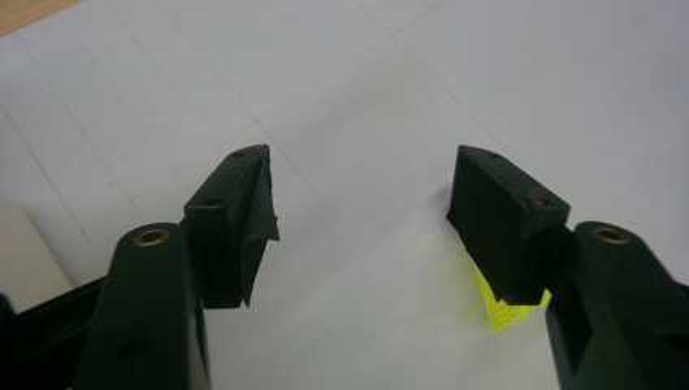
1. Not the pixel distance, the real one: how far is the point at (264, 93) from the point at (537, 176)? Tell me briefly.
That's roughly 7.6 in.
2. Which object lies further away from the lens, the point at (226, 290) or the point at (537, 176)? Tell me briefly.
Probably the point at (537, 176).
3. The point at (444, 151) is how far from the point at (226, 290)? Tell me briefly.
I'd say 7.4 in.
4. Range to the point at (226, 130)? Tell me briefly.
The camera is 9.0 in from the point at (226, 130).
